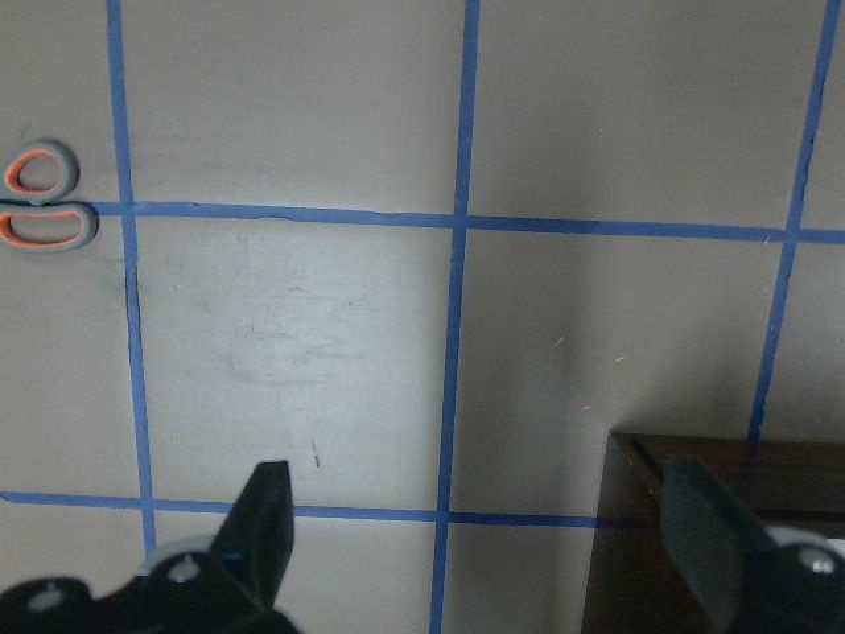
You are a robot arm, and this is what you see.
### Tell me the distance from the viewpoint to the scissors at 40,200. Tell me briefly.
Close to 0.431 meters.

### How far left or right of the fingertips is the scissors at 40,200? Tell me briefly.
Estimate: 0.294 meters to the left.

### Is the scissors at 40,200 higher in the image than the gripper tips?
Yes.

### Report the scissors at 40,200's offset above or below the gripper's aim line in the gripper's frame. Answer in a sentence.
Moving 0.061 meters up aligns it.

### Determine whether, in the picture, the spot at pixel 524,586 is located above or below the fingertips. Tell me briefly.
In the picture, the spot at pixel 524,586 is below the fingertips.

